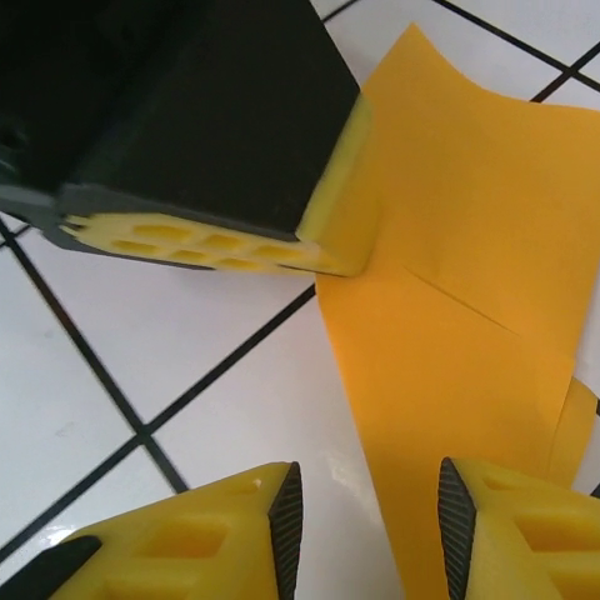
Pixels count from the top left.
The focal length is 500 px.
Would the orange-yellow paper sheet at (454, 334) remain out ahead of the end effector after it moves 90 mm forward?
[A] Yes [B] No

B

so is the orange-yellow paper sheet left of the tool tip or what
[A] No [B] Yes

A

